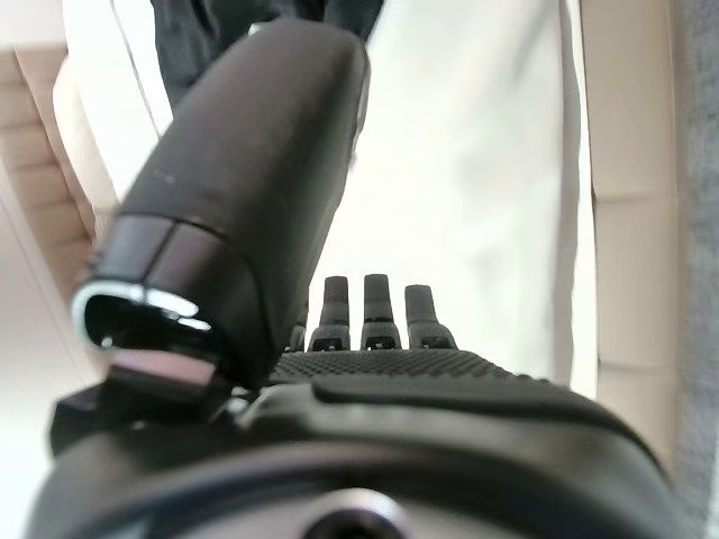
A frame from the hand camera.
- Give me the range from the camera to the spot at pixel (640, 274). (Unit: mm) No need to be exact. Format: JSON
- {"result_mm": 408}
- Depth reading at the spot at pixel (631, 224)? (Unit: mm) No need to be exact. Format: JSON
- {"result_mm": 395}
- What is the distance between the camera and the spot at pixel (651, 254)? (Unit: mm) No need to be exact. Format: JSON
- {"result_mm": 398}
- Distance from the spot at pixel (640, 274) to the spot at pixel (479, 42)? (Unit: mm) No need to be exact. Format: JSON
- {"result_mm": 335}
